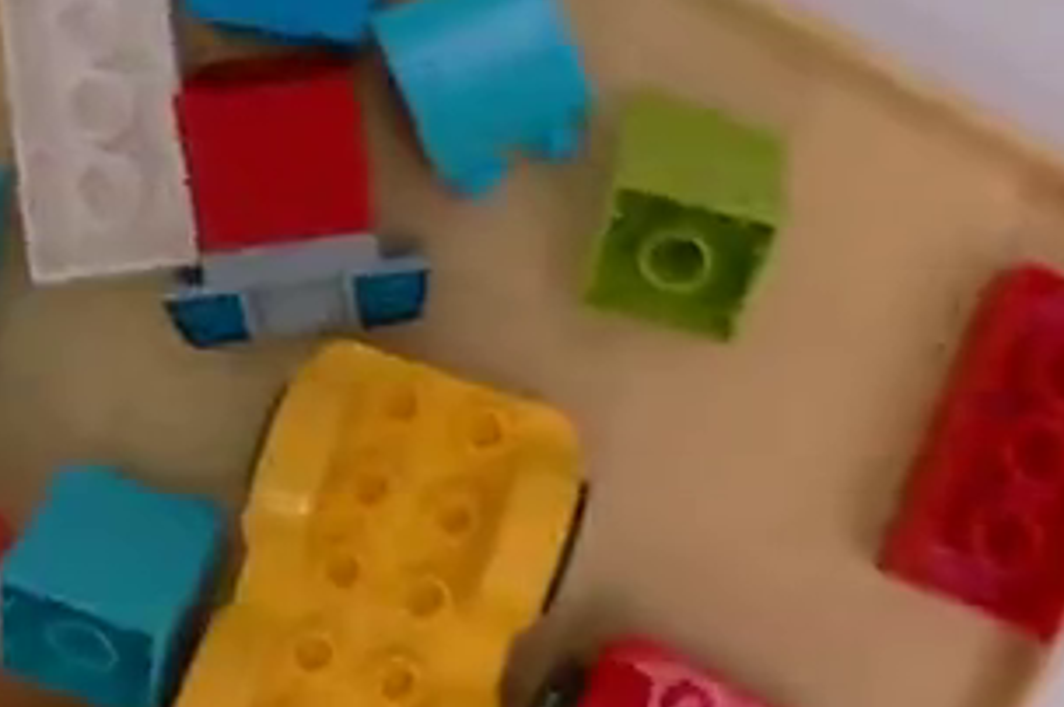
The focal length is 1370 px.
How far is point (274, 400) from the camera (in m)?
0.253
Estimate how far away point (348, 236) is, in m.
0.252
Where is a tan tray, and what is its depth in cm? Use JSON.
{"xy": [747, 460], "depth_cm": 27.5}
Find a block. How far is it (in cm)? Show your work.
Position in the image: (110, 572)
Edges: (67, 690), (135, 484)
Size in the image = sqrt((135 - 67)^2 + (690 - 484)^2) = 217 px
Physical size: about 4.1 cm
Distance from the camera = focal length * physical size / size in the image = 1370 * 4.1 / 217 = 25.9 cm
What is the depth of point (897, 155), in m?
0.275
